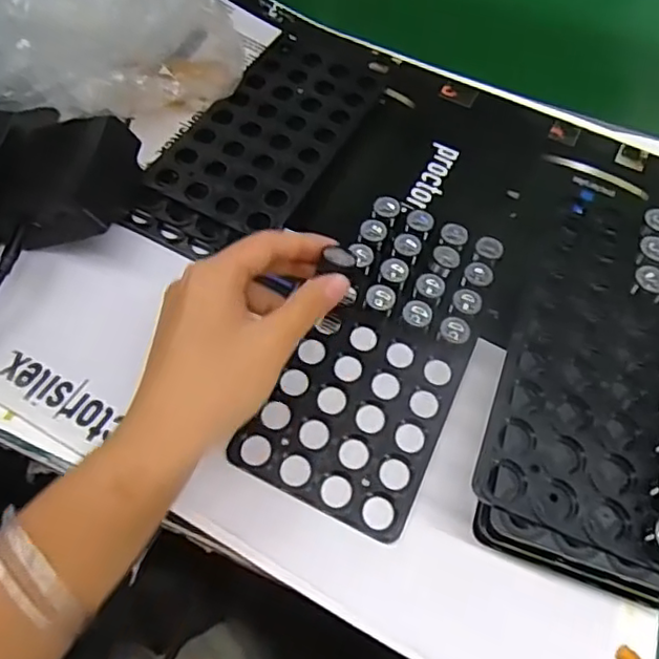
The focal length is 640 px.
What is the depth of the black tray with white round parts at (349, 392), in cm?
37.6
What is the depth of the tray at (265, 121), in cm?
46.6
